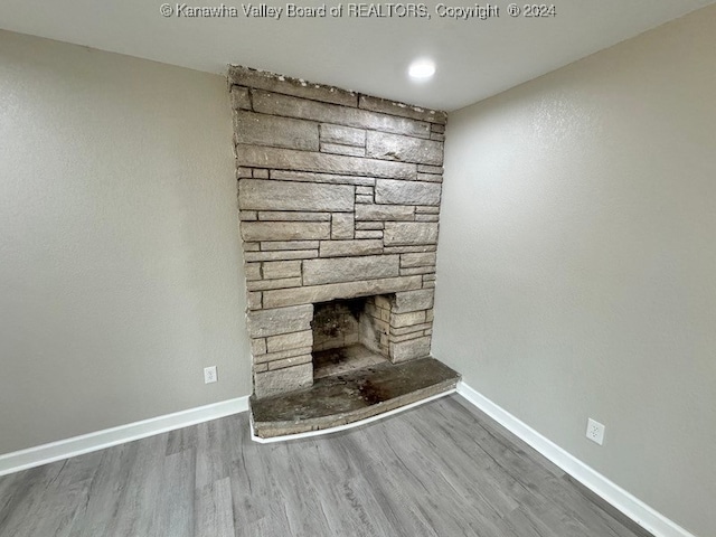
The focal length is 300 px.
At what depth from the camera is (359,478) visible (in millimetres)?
1590

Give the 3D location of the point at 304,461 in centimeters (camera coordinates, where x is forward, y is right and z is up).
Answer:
(169, -30, -110)

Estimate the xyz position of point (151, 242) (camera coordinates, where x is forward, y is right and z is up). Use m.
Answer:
(1.71, -1.19, 0.15)

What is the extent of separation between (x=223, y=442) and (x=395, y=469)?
1.05 metres

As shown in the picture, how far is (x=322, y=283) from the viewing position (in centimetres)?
209

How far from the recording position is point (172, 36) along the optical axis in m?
1.36

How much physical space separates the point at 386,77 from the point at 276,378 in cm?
204

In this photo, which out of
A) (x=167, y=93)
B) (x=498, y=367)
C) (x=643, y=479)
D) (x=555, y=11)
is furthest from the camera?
(x=498, y=367)

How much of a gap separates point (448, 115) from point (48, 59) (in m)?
2.37

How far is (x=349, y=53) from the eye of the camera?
1.48 m

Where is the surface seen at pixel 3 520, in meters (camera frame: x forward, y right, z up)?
(1.34, -1.60, -1.14)

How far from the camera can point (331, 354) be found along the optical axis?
2760mm

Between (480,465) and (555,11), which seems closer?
(555,11)

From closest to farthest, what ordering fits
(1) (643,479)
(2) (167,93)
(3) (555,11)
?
(3) (555,11), (1) (643,479), (2) (167,93)

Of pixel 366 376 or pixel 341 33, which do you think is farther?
pixel 366 376

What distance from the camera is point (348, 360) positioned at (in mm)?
2646

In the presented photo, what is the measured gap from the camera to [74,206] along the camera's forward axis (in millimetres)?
1529

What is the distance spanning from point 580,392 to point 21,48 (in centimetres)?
323

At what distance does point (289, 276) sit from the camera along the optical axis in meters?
1.96

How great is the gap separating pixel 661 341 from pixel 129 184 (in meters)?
2.70

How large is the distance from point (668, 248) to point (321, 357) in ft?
7.70

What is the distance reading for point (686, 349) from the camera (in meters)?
1.23
